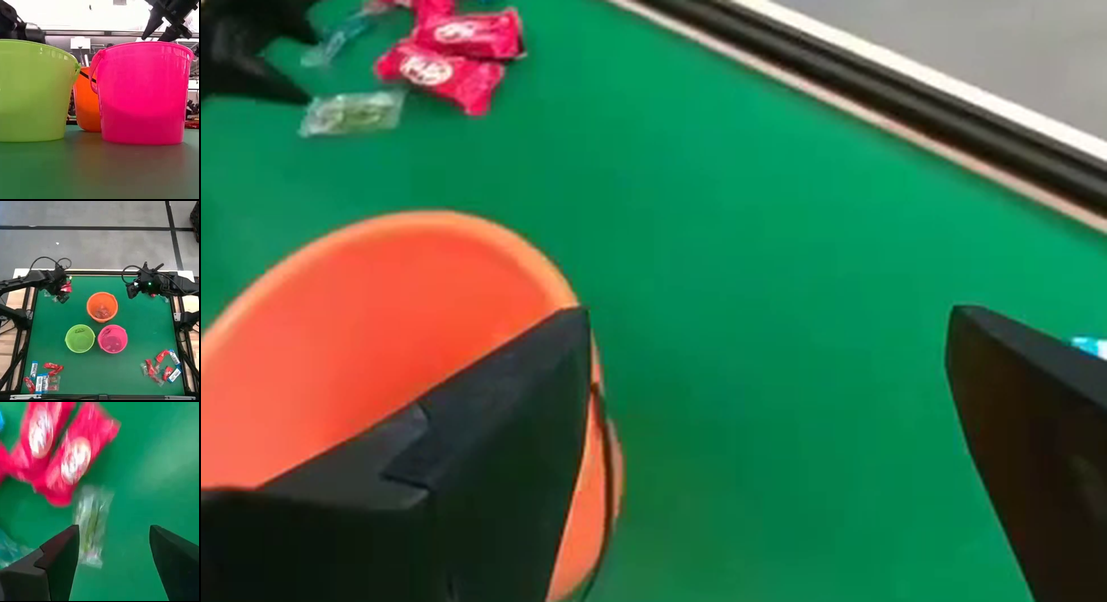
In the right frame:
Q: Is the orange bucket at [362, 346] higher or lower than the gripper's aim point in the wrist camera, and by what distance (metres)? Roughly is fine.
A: Down: 0.11 metres.
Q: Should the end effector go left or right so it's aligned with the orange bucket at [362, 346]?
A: Left.
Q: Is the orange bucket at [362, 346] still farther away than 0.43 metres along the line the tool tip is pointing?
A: No.
